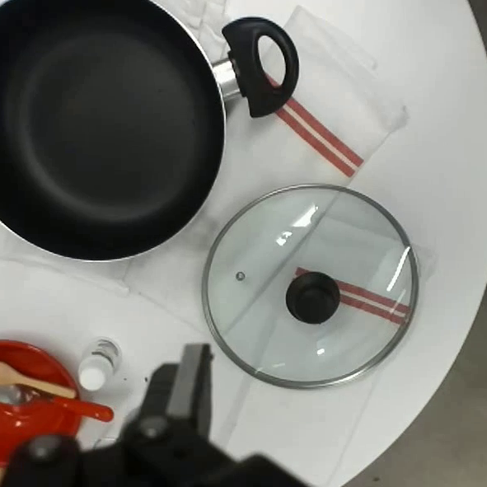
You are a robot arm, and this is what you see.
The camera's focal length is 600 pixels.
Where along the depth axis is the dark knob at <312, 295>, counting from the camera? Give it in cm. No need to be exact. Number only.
68

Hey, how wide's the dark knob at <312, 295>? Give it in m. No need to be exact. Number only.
0.06

